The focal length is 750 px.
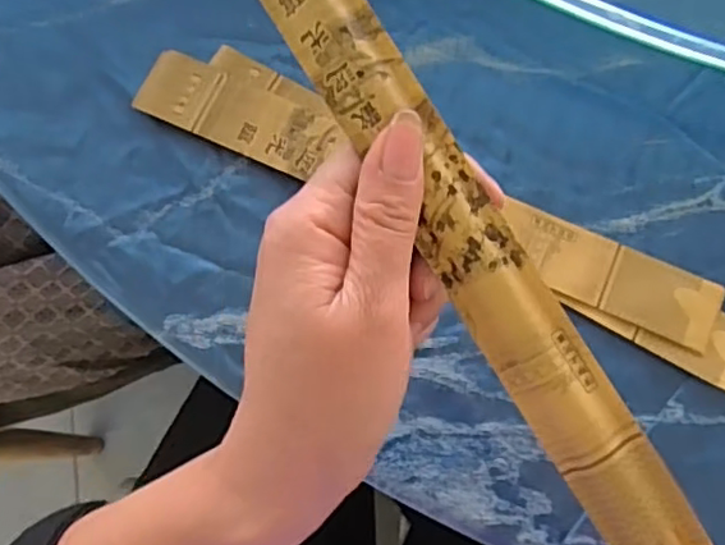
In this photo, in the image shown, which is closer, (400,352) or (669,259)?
(400,352)

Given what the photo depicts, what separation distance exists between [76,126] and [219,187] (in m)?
0.071

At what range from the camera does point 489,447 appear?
0.309 meters

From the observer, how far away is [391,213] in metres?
0.218

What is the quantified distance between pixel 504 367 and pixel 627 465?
1.79 inches

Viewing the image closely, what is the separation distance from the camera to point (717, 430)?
1.028ft

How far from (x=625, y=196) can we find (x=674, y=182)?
2.4cm

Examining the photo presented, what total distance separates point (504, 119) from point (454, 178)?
5.04 inches

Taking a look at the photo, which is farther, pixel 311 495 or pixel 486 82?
pixel 486 82

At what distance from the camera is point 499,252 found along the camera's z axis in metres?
0.228

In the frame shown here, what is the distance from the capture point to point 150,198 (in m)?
0.330

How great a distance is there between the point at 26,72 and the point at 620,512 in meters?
0.303

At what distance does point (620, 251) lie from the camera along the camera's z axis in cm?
32.3

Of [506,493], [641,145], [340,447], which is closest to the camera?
[340,447]

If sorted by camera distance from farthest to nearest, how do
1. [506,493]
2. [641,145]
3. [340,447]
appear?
[641,145] → [506,493] → [340,447]

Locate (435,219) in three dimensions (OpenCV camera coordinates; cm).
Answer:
(2.2, -1.6, 22.9)

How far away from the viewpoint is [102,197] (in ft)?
1.080

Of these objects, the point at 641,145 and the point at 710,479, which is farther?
the point at 641,145

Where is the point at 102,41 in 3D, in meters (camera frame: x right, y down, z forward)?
(-0.121, -0.108, 0.345)

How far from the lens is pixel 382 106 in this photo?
0.228 metres

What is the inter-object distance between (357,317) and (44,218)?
183 mm

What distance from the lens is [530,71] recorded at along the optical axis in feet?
1.149

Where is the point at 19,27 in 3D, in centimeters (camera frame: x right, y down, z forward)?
(-16.1, -11.5, 34.5)
